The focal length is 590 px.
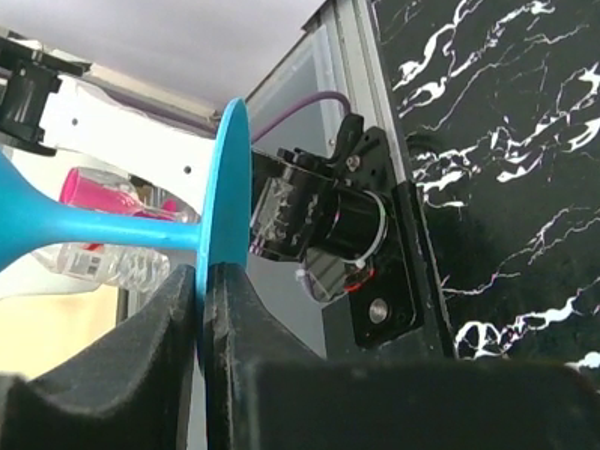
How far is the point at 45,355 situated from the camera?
7.004 ft

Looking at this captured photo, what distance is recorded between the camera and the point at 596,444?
3.3 cm

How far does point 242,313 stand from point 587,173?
1.116 feet

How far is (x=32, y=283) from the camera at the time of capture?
2.214 meters

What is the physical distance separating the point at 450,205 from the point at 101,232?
0.357m

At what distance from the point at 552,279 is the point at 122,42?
0.570m

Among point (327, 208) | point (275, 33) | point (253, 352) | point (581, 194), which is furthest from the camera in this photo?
point (275, 33)

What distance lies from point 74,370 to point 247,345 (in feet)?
0.083

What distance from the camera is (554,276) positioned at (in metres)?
0.386

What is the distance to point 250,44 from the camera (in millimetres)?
739

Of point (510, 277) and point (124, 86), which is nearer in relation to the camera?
point (510, 277)

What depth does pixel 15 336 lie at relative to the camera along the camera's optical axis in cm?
209.6

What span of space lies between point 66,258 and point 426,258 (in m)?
0.525

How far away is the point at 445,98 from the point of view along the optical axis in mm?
502

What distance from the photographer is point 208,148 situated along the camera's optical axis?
1.466ft

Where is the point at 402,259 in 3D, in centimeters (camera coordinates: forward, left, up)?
(48.9, -8.1, -2.8)

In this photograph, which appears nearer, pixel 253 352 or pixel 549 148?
pixel 253 352

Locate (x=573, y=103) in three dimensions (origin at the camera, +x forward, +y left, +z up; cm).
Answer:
(40.6, -17.9, 8.0)

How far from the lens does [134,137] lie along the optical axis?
468 millimetres

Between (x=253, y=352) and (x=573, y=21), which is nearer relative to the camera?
(x=253, y=352)

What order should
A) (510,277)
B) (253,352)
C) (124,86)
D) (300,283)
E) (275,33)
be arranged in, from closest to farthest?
(253,352)
(510,277)
(300,283)
(275,33)
(124,86)

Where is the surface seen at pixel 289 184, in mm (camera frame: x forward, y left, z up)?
(432, 8, 30)

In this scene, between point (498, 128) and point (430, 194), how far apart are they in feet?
0.240
